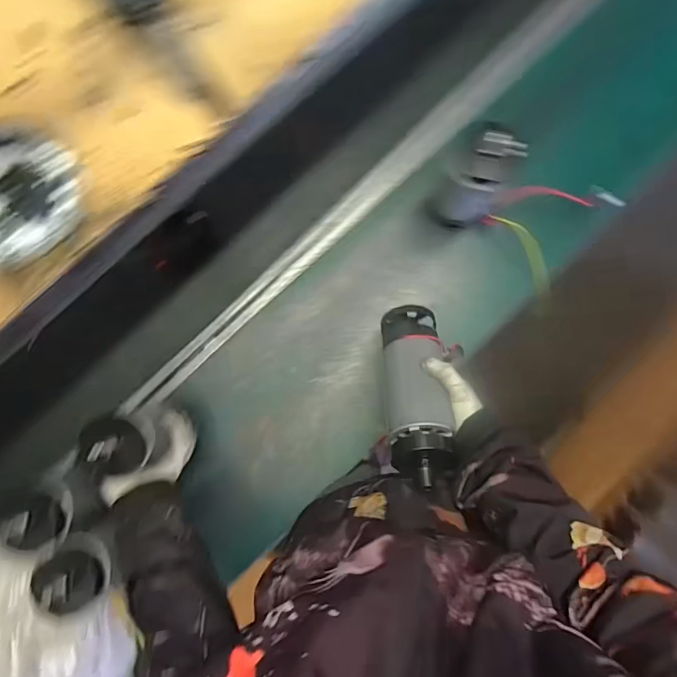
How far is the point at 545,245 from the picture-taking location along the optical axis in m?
0.769

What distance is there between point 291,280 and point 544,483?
0.480 meters

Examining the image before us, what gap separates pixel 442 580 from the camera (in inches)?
12.90

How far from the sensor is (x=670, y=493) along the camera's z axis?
1.048 meters

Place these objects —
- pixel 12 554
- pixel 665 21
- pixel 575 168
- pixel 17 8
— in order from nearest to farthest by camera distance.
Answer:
pixel 17 8 → pixel 12 554 → pixel 665 21 → pixel 575 168

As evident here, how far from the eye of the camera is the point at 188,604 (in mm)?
450

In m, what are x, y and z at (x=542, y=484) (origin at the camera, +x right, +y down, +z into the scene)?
(0.219, 0.155, 0.481)

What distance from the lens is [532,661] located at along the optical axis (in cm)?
25.5

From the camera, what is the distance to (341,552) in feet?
1.394

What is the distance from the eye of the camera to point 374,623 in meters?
0.281

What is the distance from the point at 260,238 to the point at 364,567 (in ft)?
2.009

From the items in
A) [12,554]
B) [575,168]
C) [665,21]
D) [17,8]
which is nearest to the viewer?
[17,8]

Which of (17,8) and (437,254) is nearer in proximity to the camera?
(17,8)

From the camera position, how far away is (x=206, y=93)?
14.27 inches

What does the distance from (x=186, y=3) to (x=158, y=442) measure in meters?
0.495

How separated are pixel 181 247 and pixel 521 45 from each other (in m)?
0.749

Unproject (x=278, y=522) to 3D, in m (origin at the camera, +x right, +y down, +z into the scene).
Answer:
(-0.094, 0.290, 0.713)

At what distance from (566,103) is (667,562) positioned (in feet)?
3.187

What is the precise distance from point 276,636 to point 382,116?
76.8cm

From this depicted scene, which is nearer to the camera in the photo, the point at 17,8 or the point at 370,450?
the point at 17,8

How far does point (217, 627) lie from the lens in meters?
0.454

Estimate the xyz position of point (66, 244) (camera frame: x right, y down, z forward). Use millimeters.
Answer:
(-217, -77, 350)
